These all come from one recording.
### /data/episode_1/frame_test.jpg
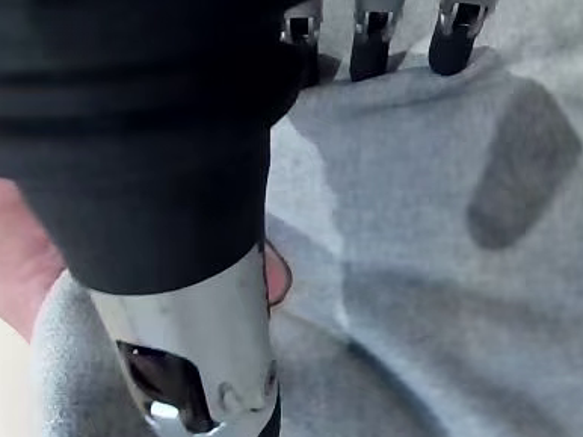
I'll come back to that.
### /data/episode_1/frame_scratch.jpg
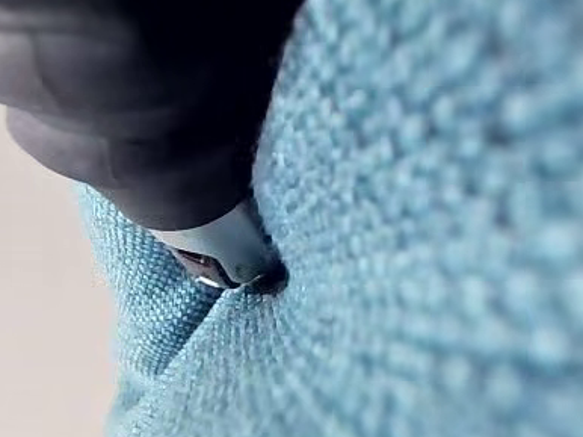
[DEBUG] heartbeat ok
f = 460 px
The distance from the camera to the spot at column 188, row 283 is 9cm.
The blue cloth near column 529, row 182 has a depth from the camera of 3cm.
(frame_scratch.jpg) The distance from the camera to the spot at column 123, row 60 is 4cm.
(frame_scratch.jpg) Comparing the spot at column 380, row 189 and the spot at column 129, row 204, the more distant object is the spot at column 129, row 204.
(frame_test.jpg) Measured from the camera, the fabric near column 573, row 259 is 16cm away.
